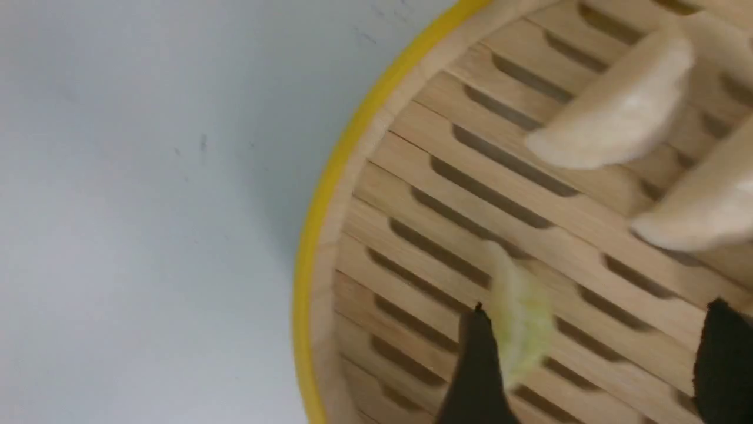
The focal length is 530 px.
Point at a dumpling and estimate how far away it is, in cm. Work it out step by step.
Location: (615, 119)
Edge pixels: (598, 78), (654, 146)
Size in pixels = sqrt((654 - 598)**2 + (146 - 78)**2) = 88 px
Real size ~ 2.9 cm
Distance from the camera = focal length * real size / size in pixels = 530 * 2.9 / 88 = 17.5 cm
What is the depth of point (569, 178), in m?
0.19
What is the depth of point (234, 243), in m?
0.26
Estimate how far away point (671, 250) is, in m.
0.18
